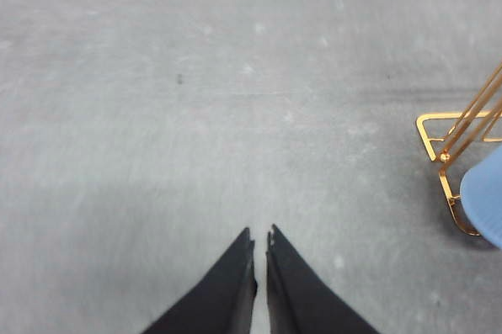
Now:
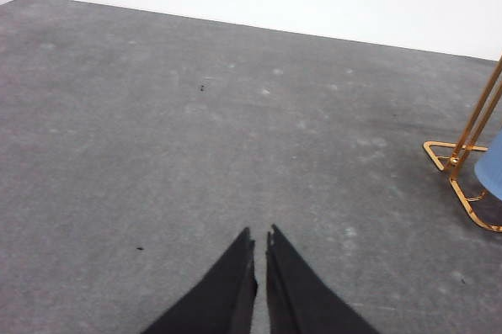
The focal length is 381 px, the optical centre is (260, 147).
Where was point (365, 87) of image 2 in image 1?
[358, 34]
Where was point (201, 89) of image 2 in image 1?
[179, 81]
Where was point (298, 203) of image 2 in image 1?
[289, 235]
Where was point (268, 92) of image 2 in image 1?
[251, 70]
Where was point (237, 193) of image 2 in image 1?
[231, 235]
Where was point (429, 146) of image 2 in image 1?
[423, 123]
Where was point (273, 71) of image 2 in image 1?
[254, 29]
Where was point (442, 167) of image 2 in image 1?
[433, 156]
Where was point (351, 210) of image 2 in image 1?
[340, 235]
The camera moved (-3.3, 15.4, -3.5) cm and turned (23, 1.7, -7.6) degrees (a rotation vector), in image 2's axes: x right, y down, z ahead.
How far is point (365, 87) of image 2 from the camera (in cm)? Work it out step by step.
Match in image 1: (358, 34)
Lens distortion: small
With the camera's turn undone = (358, 34) rotated by (-23, -1.7, 7.6) degrees = (347, 203)
Shift in y = 203 - 87 = 116 px
Pixels from centre = 203 - 147 = 56 px
Depth = (focal length · move down - pixels from centre · move ahead) / shift = (381 · 15.4 - 56 · (-3.5)) / 116 = (5867.4 - (-196)) / 116 = 6063.4 / 116 = 52.3 cm
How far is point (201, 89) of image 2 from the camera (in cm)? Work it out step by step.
Match in image 1: (179, 81)
Lens distortion: small
With the camera's turn undone = (179, 81) rotated by (-23, -1.7, 7.6) degrees = (166, 225)
Shift in y = 225 - 89 = 136 px
Pixels from centre = 225 - 147 = 78 px
Depth = (focal length · move down - pixels from centre · move ahead) / shift = (381 · 15.4 - 78 · (-3.5)) / 136 = (5867.4 - (-273)) / 136 = 6140.4 / 136 = 45.1 cm
